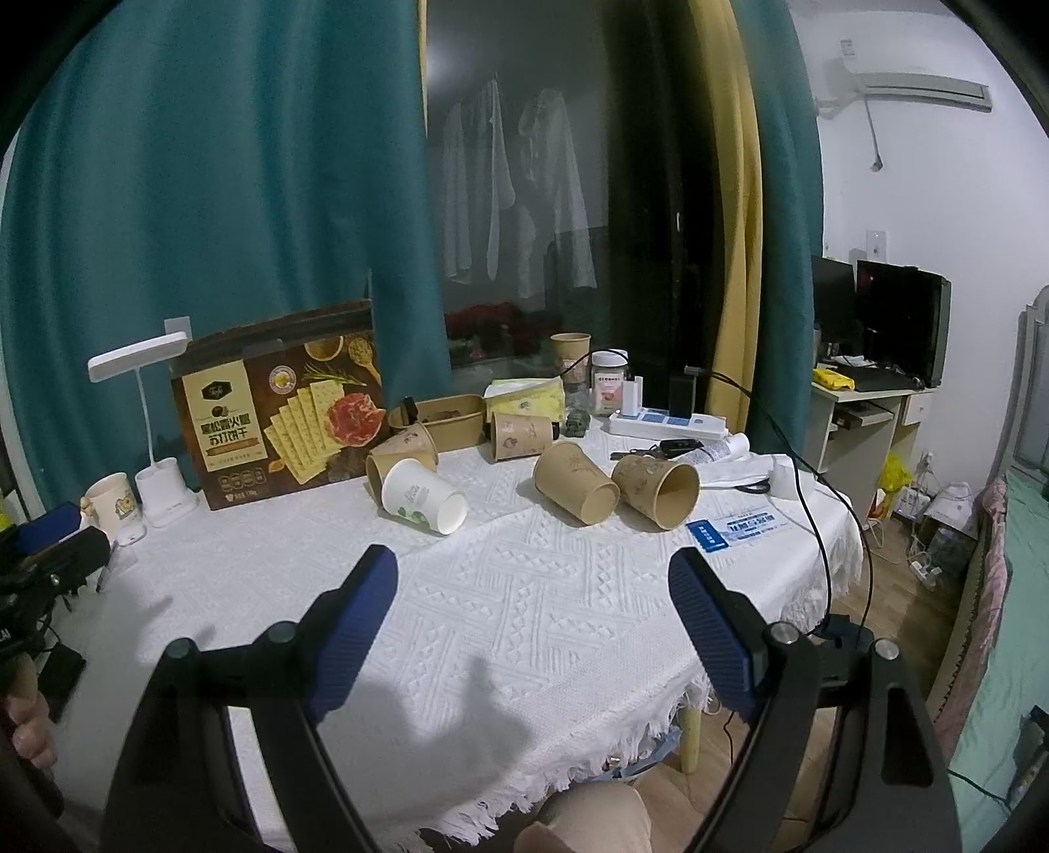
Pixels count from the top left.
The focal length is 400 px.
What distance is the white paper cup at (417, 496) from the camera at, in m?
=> 0.422 m
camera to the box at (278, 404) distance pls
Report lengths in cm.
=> 48.6 cm
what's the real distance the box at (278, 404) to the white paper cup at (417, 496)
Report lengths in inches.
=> 10.4 in
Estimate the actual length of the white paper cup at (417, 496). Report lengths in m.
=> 0.101 m
